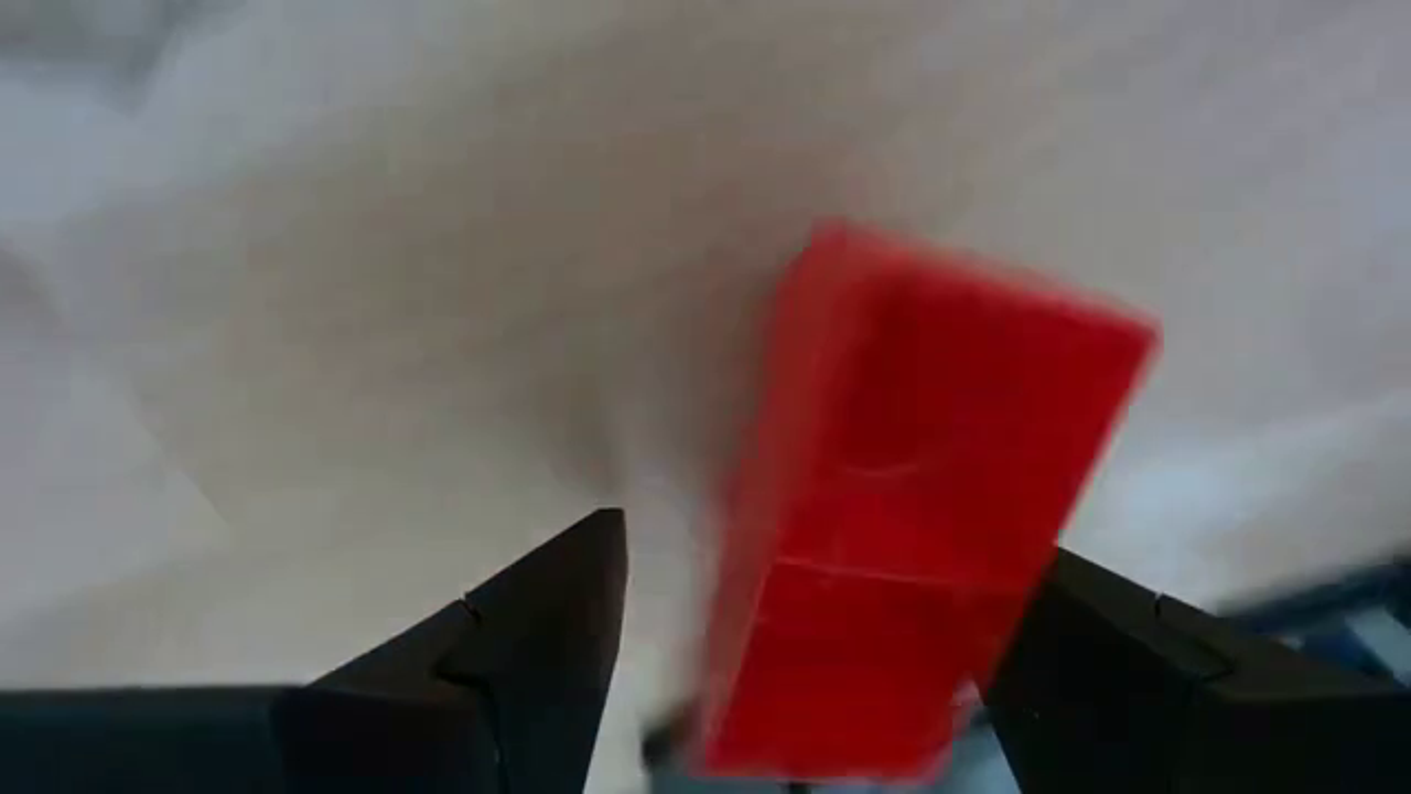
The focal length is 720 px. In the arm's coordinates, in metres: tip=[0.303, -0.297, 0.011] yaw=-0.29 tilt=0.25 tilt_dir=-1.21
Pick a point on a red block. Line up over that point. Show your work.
Red block: pixel (909, 530)
Where the gripper would land: (777, 528)
Error right in the image ~ 0.007 m
Error up in the image ~ 0.021 m
Image right, in the arm's axes = (cos(yaw), sin(yaw)) = (cos(-0.29), sin(-0.29)) = (0.958, -0.286)
Image up, in the arm's axes = (-sin(yaw), cos(yaw)) = (0.286, 0.958)
Move = error right * image right + error up * image up = 0.007 * (0.958, -0.286) + 0.021 * (0.286, 0.958) = (0.013, 0.018) m
Goal = tip + move = (0.303, -0.297) + (0.013, 0.018) = (0.316, -0.279) m
Distance to move = sqrt(0.013**2 + 0.018**2) = 0.022 m
Lined up before moving (within 0.02 m)? 0.022 >= 0.02, so no
